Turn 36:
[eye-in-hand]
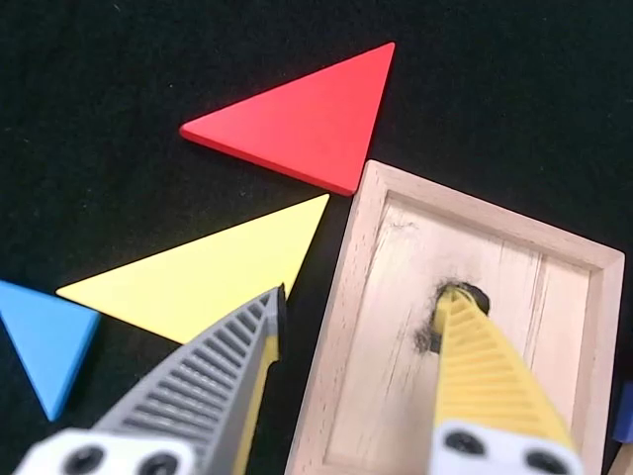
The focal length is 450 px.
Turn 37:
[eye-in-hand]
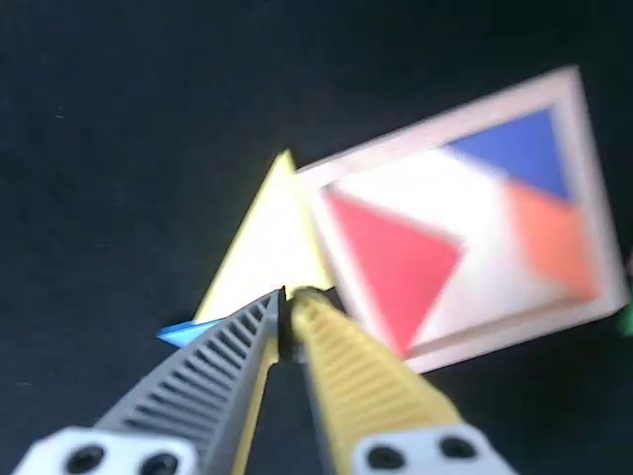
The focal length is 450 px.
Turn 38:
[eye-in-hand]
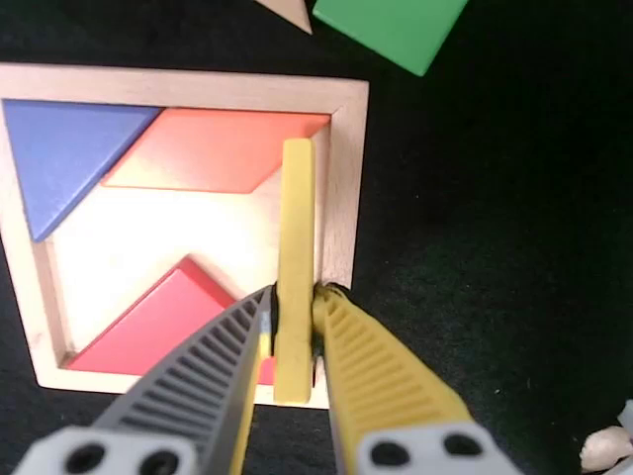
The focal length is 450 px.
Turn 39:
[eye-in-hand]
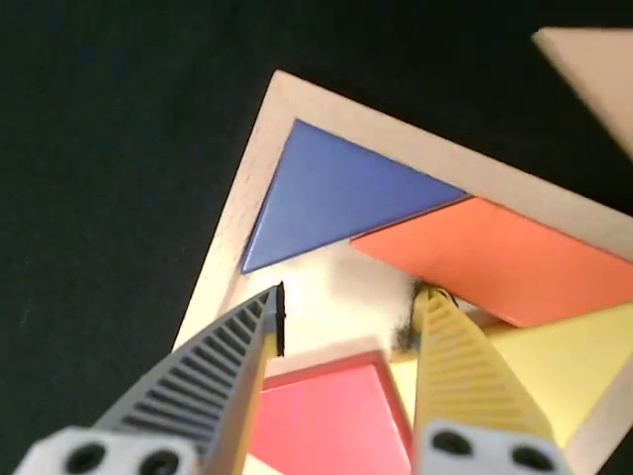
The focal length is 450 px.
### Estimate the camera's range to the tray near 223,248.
13.5 cm

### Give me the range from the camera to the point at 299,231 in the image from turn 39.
12.5 cm

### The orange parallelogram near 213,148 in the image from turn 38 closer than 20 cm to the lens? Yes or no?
Yes

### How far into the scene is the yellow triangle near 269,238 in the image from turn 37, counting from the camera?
20.0 cm

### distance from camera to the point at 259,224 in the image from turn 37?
20.0 cm

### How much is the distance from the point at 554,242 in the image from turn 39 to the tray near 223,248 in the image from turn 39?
8.8 cm

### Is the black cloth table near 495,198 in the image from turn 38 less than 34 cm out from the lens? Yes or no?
Yes

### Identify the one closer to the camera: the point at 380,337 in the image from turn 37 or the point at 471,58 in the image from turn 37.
The point at 471,58 in the image from turn 37

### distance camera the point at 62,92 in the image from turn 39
14.1 cm

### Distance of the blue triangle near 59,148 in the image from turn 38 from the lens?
14.4 cm

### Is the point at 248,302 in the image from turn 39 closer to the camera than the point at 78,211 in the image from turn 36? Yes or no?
Yes

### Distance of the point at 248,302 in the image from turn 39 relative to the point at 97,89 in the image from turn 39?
8.2 cm

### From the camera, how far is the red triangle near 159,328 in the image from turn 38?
16.7 cm

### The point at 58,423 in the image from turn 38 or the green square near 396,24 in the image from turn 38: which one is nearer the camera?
The green square near 396,24 in the image from turn 38

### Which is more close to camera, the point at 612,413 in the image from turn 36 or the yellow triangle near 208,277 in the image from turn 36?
The yellow triangle near 208,277 in the image from turn 36

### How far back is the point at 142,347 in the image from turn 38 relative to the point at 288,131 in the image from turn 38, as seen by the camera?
3.6 cm

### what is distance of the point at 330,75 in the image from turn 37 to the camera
17.8 cm

